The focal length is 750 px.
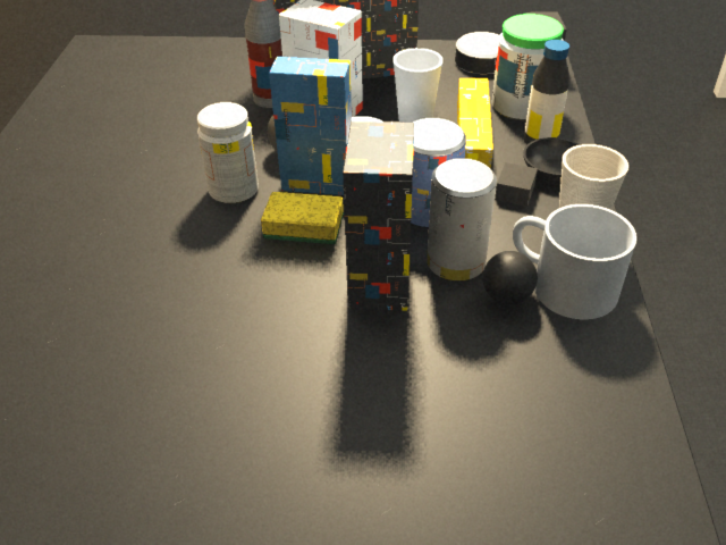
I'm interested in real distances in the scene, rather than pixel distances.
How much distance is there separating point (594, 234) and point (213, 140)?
0.442m

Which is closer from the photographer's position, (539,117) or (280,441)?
(280,441)

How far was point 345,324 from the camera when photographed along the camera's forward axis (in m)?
0.781

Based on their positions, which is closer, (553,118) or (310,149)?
(310,149)

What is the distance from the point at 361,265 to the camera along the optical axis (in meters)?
0.754

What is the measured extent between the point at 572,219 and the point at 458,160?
0.139 m

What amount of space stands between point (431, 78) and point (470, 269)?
1.025ft

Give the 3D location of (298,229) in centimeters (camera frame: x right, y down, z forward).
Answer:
(-7.4, -4.9, 86.6)

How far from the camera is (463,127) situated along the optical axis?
98.0 centimetres

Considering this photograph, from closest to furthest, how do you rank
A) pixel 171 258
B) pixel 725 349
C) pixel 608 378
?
pixel 608 378 → pixel 171 258 → pixel 725 349

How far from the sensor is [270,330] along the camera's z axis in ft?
2.542

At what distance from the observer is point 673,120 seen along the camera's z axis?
248.1cm

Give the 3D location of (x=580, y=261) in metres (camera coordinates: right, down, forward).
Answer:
(0.212, -0.011, 0.732)

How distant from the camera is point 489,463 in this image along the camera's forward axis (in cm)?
65.5

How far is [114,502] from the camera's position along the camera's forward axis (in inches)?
24.88

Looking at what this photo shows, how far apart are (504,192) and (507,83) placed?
7.95 inches

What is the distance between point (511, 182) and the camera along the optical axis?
91.8cm
